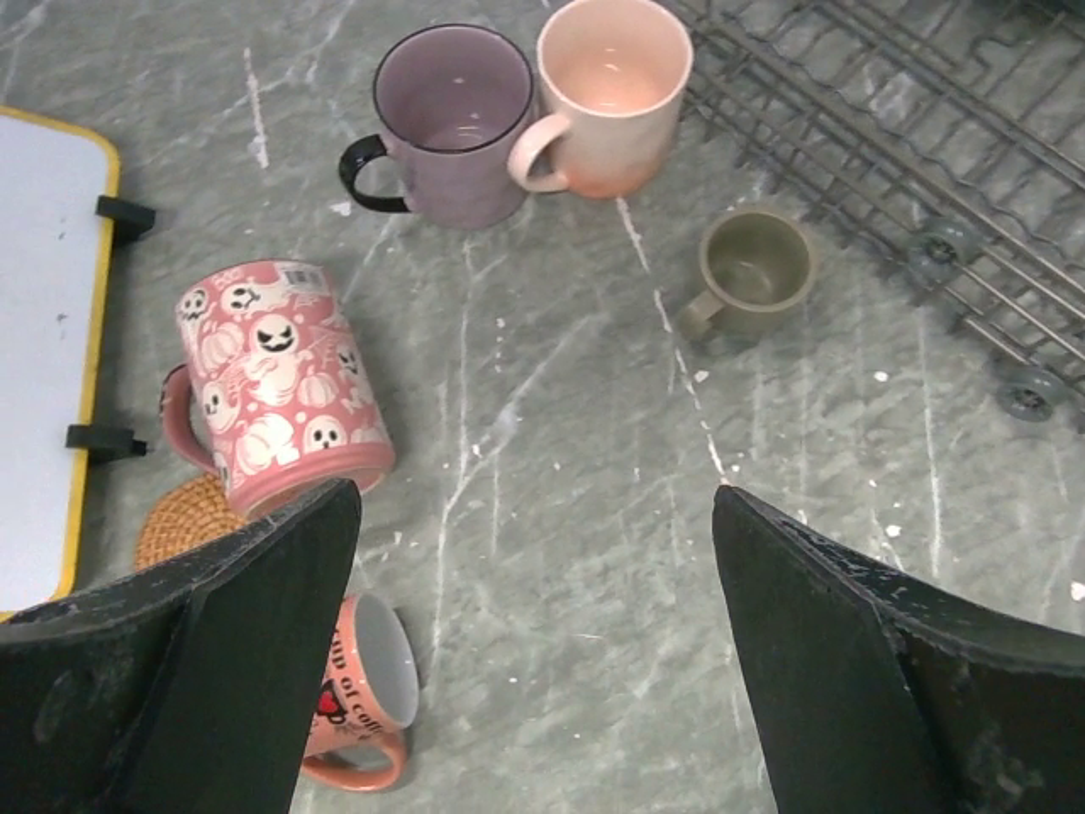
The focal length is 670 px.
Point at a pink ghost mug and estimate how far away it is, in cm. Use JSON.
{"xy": [273, 373], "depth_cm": 31.8}
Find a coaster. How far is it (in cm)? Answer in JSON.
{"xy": [194, 516], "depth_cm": 37.9}
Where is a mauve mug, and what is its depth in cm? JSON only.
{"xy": [453, 89], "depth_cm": 41.0}
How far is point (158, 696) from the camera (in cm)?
7.5
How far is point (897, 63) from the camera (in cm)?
47.4
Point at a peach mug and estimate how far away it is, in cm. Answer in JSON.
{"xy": [616, 58], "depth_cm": 40.5}
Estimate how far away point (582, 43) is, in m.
0.393
